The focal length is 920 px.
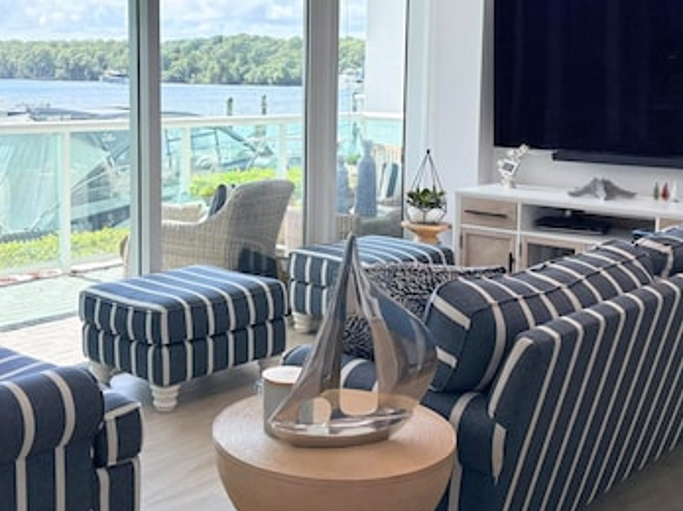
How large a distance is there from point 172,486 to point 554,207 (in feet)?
8.89

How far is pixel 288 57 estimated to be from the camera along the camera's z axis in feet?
16.2

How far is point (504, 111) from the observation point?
530 cm

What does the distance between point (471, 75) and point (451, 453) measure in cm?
377

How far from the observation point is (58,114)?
4.01 m

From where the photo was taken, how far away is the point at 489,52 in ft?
17.4

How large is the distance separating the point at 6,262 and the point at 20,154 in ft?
1.61

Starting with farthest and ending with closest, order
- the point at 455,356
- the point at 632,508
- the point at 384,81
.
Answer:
the point at 384,81, the point at 632,508, the point at 455,356

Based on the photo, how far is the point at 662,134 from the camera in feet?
15.6

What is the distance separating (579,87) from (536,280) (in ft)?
9.44

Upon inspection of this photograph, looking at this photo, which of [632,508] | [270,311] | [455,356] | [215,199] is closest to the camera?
[455,356]

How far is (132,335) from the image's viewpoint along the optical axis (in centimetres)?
354

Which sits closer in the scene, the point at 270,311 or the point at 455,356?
the point at 455,356

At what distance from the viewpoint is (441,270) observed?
101 inches

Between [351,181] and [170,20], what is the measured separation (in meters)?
1.66

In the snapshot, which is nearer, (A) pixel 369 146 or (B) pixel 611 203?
(B) pixel 611 203

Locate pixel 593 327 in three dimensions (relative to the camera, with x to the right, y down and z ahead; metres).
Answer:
(0.58, 0.16, 2.23)

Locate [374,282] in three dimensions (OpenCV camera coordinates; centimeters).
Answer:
(8, 6, 217)

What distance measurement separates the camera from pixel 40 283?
416 centimetres

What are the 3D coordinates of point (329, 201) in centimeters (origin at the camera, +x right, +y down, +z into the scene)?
(-7, -31, 528)

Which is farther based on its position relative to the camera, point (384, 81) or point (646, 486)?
point (384, 81)

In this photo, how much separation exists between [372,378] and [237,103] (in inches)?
103

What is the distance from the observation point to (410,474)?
1.78 metres
